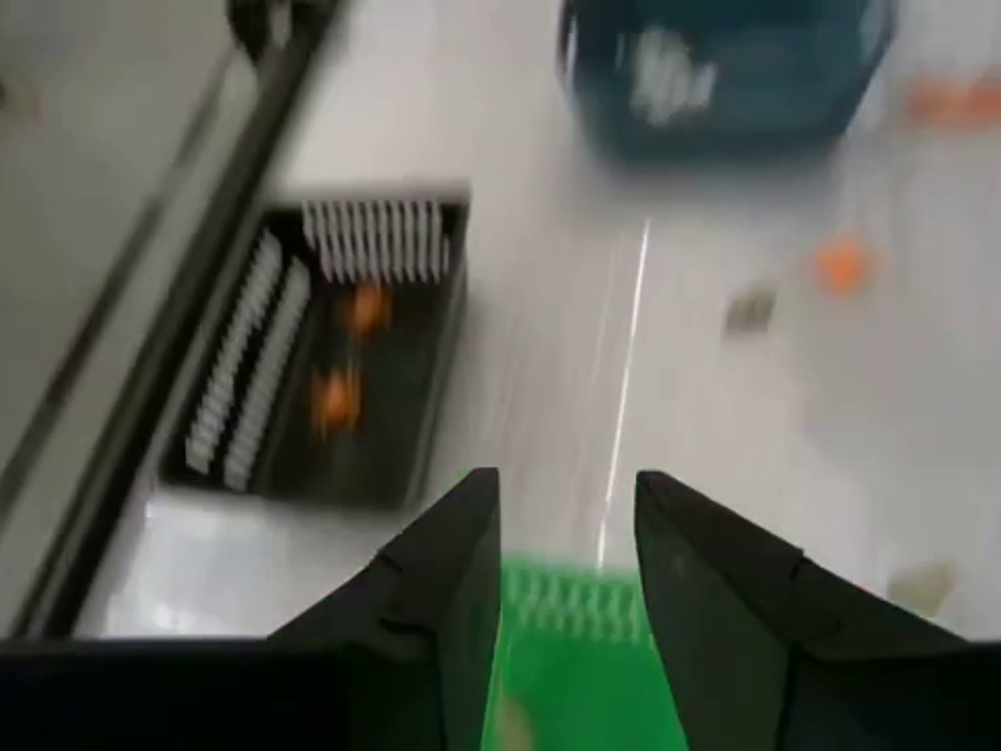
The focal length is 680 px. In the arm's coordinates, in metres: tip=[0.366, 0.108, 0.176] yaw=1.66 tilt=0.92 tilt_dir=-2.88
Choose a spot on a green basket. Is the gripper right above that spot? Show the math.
Green basket: pixel (578, 691)
Spot straight below the gripper: (637, 666)
Offset right in the picture ~ -0.023 m
Offset up in the picture ~ -0.008 m
Picture right, in the arm's axes = (cos(yaw), sin(yaw)) = (cos(1.66), sin(1.66)) = (-0.089, 0.996)
Picture up, in the arm's axes = (-sin(yaw), cos(yaw)) = (-0.996, -0.089)
Move = offset right * picture right + offset up * picture up = -0.023 * (-0.089, 0.996) + (-0.008) * (-0.996, -0.089) = (0.010, -0.022) m
New position = tip + move = (0.366, 0.108) + (0.010, -0.022) = (0.376, 0.086) m
Distance to move = sqrt(0.010**2 + (-0.022)**2) = 0.024 m
Lined up (within 0.02 m)? 0.024 >= 0.02, so no
